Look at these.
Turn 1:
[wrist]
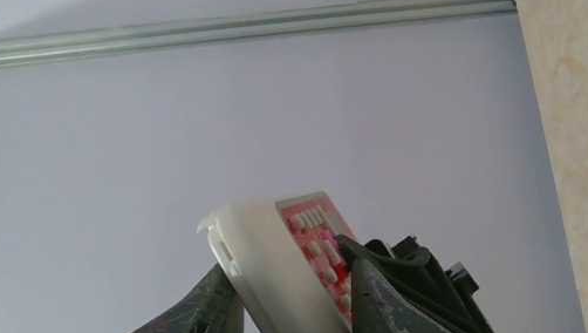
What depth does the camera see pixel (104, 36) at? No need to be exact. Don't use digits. eight hundred ten millimetres
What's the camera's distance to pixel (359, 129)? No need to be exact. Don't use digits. seven hundred eighty-two millimetres
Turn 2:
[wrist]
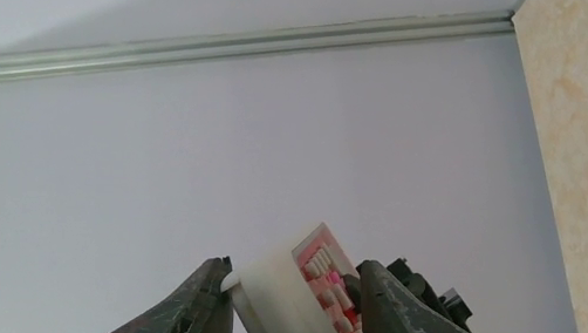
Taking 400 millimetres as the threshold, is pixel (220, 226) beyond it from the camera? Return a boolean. true
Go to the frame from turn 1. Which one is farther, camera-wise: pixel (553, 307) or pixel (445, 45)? pixel (445, 45)
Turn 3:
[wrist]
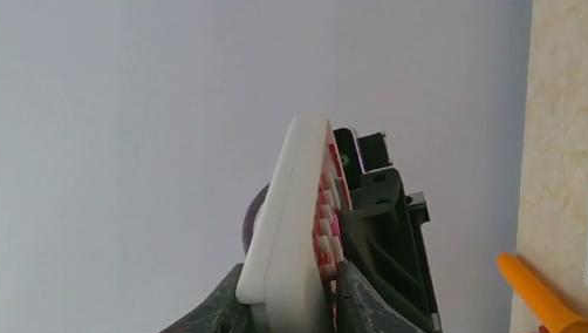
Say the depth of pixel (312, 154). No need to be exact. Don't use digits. one hundred seventy-four millimetres
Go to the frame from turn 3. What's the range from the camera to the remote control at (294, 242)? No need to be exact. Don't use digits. one hundred twenty-seven millimetres
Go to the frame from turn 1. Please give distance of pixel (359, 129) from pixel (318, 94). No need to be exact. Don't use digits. eighty-five millimetres
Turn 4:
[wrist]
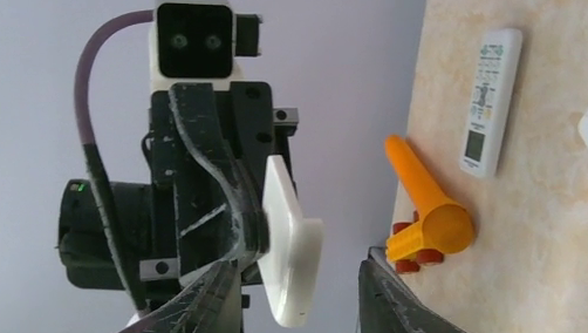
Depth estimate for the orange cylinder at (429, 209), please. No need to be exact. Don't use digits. five hundred millimetres
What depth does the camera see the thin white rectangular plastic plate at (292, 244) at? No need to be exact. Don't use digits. one hundred forty-four millimetres
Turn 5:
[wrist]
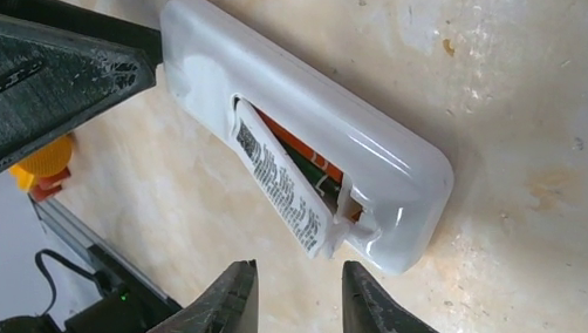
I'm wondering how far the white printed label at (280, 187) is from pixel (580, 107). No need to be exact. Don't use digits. ninety-one millimetres
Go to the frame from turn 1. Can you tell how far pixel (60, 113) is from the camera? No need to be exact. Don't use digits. eight hundred two millimetres
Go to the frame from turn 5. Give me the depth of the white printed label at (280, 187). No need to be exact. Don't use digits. one hundred sixty-eight millimetres
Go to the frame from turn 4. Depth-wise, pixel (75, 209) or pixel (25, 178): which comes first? pixel (75, 209)
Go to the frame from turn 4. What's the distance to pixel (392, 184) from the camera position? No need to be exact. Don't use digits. seven hundred fifty-five millimetres
